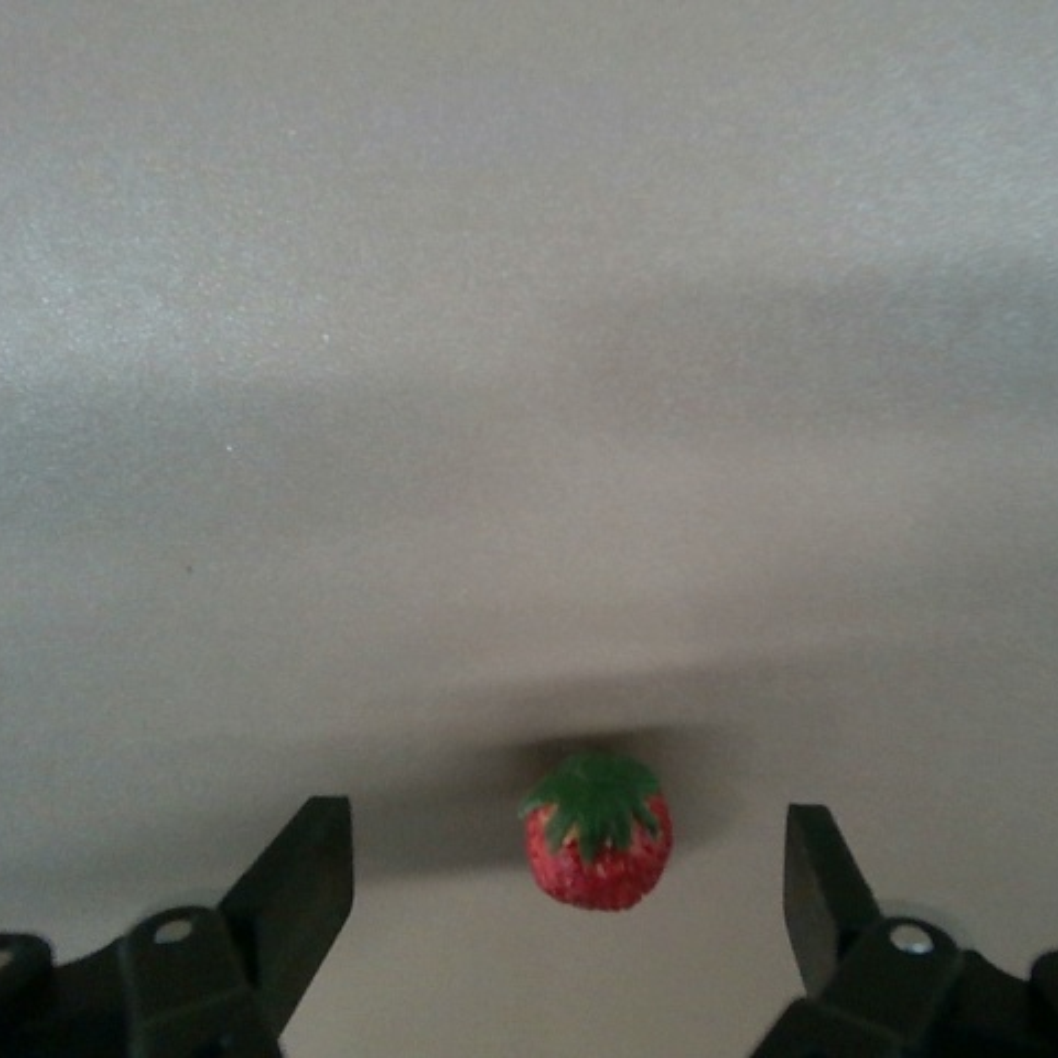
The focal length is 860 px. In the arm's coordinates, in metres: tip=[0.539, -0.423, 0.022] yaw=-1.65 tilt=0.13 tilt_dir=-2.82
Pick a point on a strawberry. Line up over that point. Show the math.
Strawberry: pixel (598, 814)
Spot straight below the gripper: (568, 853)
Gap right in the picture ≈ 0.007 m
Gap up in the picture ≈ 0.007 m
Picture right, in the arm's axes = (cos(yaw), sin(yaw)) = (cos(-1.65), sin(-1.65)) = (-0.079, -0.997)
Picture up, in the arm's axes = (-sin(yaw), cos(yaw)) = (0.997, -0.079)
Move = gap right × picture right + gap up × picture up = 0.007 × (-0.079, -0.997) + 0.007 × (0.997, -0.079) = (0.006, -0.008) m
New position = tip + move = (0.539, -0.423) + (0.006, -0.008) = (0.545, -0.431) m
Distance to move = √(0.006² + (-0.008)²) = 0.010 m
Lined up before moving (within 0.02 m)? 0.010 < 0.02, so yes
